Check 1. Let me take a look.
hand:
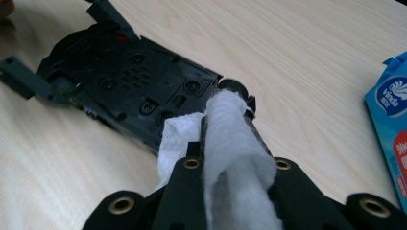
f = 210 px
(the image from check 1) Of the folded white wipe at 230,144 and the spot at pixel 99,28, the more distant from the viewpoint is the spot at pixel 99,28.
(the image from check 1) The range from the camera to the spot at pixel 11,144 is 13.4 cm.
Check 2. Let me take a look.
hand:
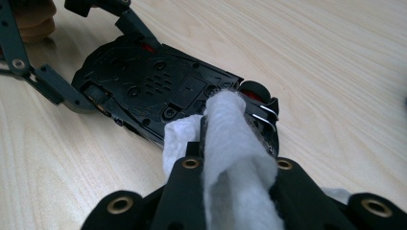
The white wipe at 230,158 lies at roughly 6.8 cm from the camera.
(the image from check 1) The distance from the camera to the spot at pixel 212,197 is 6.1 cm.
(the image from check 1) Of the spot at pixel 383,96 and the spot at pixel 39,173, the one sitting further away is the spot at pixel 383,96.
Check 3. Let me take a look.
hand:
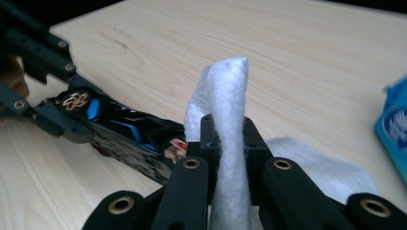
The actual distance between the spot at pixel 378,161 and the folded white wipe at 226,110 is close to 16.4 cm.
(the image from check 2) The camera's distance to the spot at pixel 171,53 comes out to 15.6 cm.
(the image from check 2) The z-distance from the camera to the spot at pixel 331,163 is 14.3 cm.
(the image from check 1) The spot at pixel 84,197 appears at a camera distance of 12.2 cm.
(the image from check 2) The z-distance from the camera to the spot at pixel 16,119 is 16.2 cm.
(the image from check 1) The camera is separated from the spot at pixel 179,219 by 5.0 cm.
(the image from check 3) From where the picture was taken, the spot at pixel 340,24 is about 33.3 cm away.
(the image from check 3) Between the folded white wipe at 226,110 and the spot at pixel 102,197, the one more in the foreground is the folded white wipe at 226,110.
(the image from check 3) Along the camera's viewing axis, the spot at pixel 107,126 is 14.0 cm out.
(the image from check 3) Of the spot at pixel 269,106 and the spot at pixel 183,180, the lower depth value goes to the spot at pixel 183,180.
